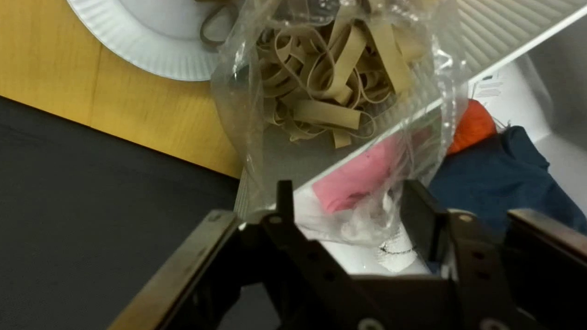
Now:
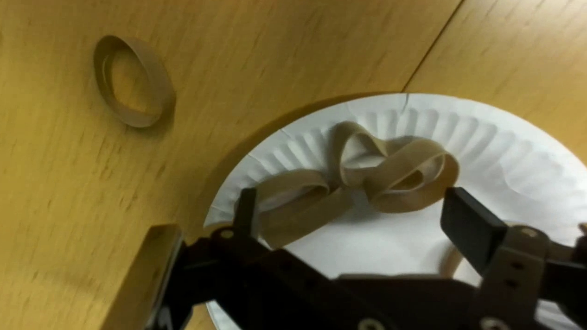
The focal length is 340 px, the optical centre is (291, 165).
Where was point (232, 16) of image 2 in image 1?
out of view
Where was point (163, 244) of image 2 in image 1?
on the gripper
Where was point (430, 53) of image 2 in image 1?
out of view
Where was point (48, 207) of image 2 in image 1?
out of view
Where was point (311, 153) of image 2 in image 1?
out of view
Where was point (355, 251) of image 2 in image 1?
out of view
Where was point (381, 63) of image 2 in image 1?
out of view
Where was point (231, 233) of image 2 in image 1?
on the gripper
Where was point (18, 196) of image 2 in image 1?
out of view
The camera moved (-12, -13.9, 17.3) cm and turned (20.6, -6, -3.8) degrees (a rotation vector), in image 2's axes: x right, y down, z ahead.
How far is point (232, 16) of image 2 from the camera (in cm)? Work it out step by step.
Same point in image 1: out of view, so can't triangulate
Depth ≈ 16.6 cm
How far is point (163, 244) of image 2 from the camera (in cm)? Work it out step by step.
Same point in image 1: it moves with the camera, so can't triangulate
Depth ≈ 10.5 cm
